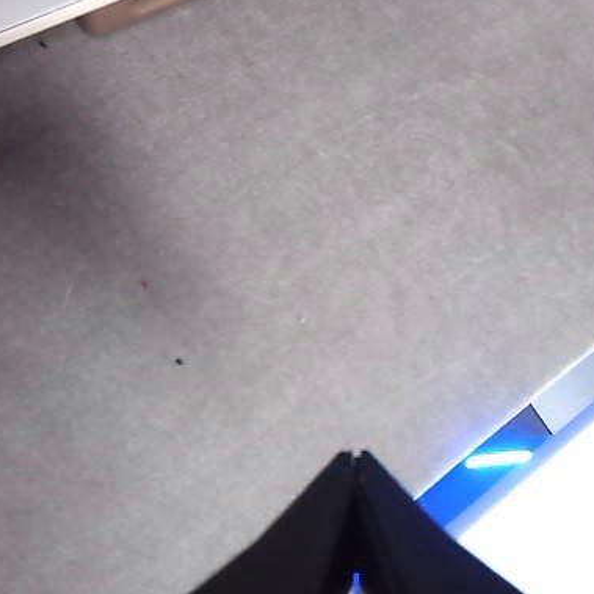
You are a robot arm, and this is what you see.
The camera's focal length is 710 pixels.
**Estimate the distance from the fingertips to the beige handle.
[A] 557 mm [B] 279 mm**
[B] 279 mm

